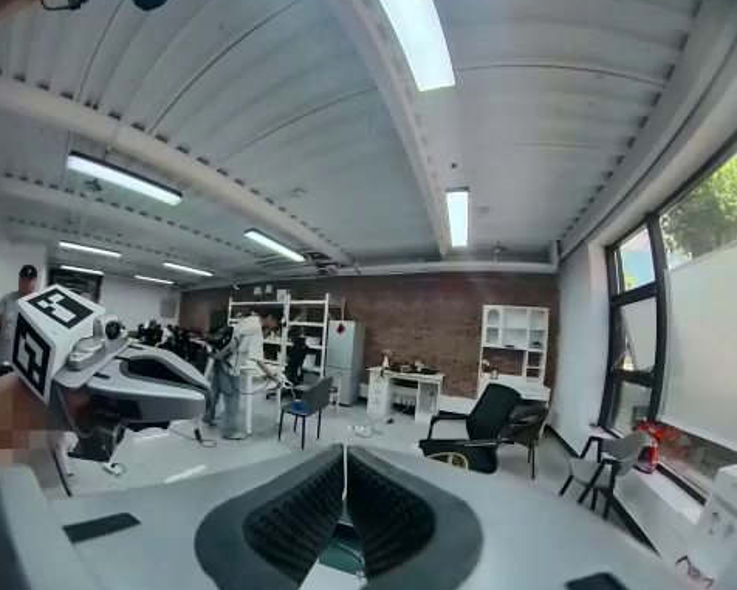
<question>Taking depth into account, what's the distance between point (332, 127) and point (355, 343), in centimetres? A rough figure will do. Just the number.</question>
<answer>341</answer>
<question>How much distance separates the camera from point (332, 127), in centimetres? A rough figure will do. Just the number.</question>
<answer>184</answer>
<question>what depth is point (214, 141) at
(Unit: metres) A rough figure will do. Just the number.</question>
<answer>1.82</answer>
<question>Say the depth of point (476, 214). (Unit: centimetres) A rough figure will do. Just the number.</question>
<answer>307</answer>
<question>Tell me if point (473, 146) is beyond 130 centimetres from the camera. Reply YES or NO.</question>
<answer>YES</answer>
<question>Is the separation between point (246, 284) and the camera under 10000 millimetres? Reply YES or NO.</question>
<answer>YES</answer>
